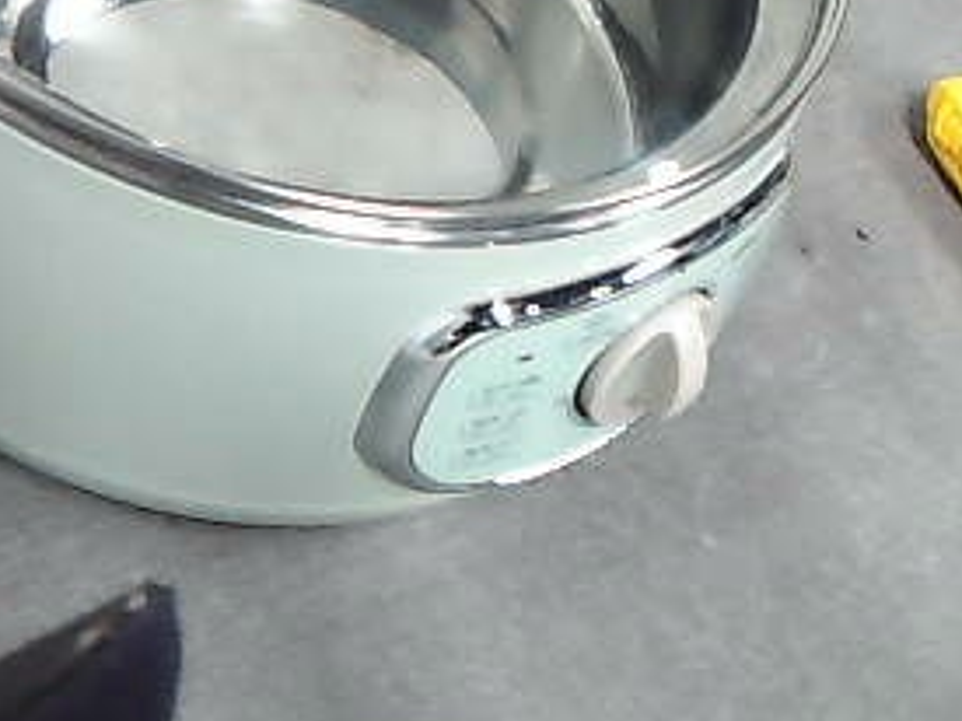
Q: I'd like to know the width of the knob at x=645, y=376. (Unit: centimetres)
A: 3.4 cm
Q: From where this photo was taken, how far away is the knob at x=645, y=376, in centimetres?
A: 36.5 cm
